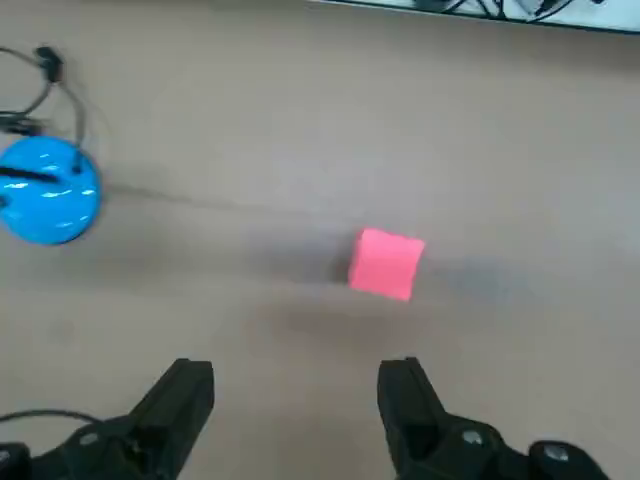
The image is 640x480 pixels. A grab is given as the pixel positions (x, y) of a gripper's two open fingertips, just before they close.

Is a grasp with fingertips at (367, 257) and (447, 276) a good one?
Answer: No

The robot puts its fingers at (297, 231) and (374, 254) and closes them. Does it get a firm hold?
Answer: No

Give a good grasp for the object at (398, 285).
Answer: [[346, 253], [418, 269]]

